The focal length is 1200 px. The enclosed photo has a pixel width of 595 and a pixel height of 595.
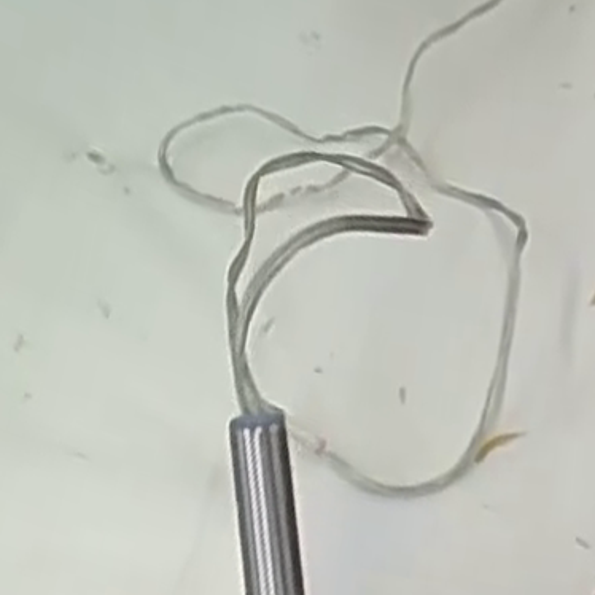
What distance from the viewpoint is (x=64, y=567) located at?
0.33 meters

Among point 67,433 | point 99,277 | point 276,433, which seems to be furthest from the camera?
point 99,277

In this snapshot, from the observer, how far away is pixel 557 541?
30.5cm

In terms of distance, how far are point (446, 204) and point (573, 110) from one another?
2.50 inches

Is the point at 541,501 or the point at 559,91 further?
the point at 559,91

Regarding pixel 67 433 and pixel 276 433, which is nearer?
pixel 276 433

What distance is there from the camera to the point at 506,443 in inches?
12.94

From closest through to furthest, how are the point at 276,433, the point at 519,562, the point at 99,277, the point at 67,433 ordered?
the point at 276,433 < the point at 519,562 < the point at 67,433 < the point at 99,277

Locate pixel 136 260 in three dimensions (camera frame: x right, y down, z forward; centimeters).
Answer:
(-5.5, -1.3, 41.6)

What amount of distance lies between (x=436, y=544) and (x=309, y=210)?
0.15 meters

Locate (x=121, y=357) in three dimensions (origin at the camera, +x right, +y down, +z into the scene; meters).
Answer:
(-0.054, 0.018, 0.380)

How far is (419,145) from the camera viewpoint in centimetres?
42.5

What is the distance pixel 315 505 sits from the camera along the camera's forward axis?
0.32 m

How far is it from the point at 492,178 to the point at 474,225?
18 mm

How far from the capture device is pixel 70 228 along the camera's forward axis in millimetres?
436

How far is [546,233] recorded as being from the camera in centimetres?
37.5

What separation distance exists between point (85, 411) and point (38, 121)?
171 mm

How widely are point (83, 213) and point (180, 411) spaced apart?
0.380 ft

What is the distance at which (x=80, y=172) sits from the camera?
45.7 cm

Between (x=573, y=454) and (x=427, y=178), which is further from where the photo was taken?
(x=427, y=178)

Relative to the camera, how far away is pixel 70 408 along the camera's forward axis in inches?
14.46

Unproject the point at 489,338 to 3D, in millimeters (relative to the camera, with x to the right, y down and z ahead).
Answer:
(58, 12, 357)

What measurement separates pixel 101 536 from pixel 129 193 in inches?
6.00
